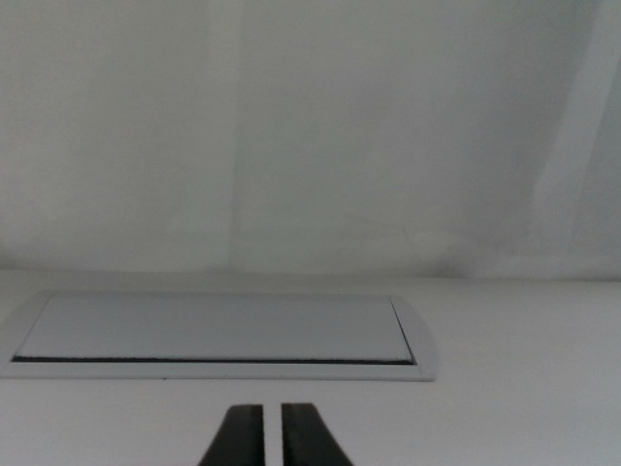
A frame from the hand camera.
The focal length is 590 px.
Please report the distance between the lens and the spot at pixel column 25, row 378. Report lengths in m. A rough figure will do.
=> 0.40 m
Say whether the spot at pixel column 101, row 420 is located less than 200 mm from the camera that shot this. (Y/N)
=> N
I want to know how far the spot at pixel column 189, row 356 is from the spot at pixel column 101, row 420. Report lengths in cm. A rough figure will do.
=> 8 cm
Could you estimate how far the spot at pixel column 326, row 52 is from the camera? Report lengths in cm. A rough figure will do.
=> 47 cm
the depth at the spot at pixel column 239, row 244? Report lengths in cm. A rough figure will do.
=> 55 cm
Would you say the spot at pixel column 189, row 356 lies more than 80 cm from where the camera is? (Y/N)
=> N
